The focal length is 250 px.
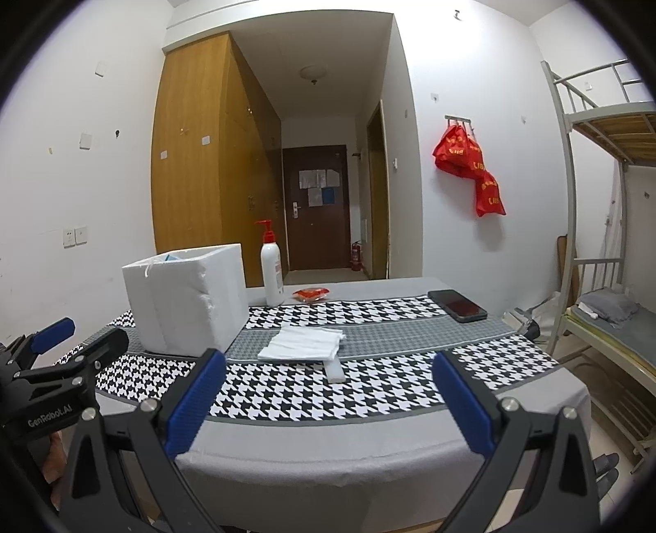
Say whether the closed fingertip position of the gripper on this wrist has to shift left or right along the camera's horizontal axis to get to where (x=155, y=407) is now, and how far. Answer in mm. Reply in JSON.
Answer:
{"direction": "left", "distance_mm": 58}

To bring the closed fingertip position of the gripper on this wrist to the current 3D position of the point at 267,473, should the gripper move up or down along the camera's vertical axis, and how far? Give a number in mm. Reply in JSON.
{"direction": "down", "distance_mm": 135}

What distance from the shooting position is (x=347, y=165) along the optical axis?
12.212 feet

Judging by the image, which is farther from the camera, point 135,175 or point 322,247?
point 322,247

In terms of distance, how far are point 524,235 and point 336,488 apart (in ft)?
6.420

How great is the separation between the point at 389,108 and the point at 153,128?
1896mm

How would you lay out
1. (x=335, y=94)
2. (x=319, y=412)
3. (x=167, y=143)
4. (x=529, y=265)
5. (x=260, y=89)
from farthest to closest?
1. (x=335, y=94)
2. (x=260, y=89)
3. (x=529, y=265)
4. (x=167, y=143)
5. (x=319, y=412)

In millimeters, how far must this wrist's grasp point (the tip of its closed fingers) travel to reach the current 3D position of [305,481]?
147

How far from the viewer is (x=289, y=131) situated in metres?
3.571

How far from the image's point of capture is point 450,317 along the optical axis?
0.454m

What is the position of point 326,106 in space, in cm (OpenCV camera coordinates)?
(-3.2, -252.7, 305.0)

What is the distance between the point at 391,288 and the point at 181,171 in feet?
5.218

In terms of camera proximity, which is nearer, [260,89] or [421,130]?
[421,130]

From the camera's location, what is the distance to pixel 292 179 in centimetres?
378.1

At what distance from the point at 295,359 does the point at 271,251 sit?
0.900 ft

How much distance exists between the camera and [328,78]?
2.186 metres

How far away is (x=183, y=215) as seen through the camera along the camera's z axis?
1.477m

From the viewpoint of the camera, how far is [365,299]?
58.4cm

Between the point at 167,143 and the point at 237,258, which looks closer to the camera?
the point at 237,258

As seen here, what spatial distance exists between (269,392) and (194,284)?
0.182m

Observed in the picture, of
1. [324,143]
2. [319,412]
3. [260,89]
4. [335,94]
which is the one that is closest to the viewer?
[319,412]

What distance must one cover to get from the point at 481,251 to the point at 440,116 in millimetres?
924

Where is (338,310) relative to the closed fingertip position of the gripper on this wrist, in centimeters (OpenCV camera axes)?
(2.0, 3.1, 40.3)

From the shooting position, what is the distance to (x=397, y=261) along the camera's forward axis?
2.045 metres

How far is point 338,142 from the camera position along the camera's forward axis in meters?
3.624

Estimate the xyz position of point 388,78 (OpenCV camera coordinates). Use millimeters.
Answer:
(498, -1661, 1545)

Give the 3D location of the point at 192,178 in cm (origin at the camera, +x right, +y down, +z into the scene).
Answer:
(-91.0, -67.5, 141.2)
